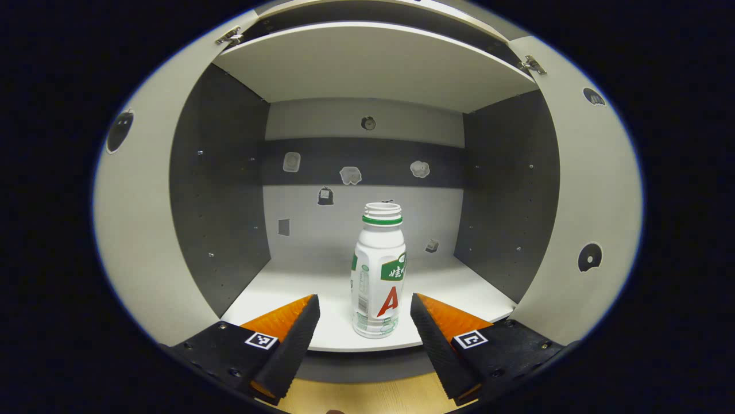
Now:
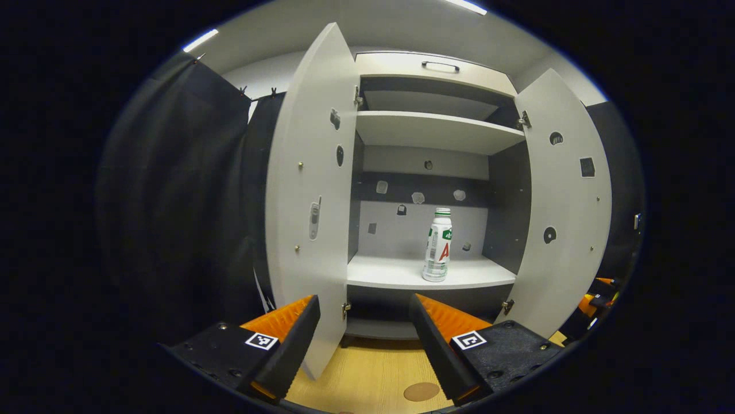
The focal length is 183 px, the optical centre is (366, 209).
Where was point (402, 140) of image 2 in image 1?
[322, 84]
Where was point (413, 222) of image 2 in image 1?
[345, 214]
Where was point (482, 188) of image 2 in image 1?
[456, 159]
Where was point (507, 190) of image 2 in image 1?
[502, 164]
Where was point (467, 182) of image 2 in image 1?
[432, 150]
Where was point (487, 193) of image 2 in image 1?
[464, 167]
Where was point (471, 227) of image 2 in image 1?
[438, 217]
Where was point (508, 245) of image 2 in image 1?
[501, 253]
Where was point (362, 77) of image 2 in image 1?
out of view
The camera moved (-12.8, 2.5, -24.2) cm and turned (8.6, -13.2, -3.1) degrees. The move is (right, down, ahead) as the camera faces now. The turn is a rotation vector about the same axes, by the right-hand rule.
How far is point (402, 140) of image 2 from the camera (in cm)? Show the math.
Match in image 1: (322, 84)
Lens distortion: too large to triangulate
Depth by eye ≈ 57.5 cm
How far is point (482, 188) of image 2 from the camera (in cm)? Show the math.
Match in image 1: (456, 159)
Lens distortion: too large to triangulate
Depth by eye ≈ 61.1 cm
